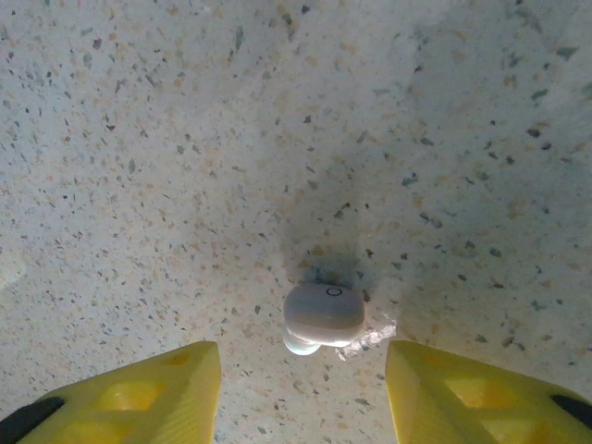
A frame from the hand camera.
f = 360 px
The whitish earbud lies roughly 1.4 centimetres from the fingertips.
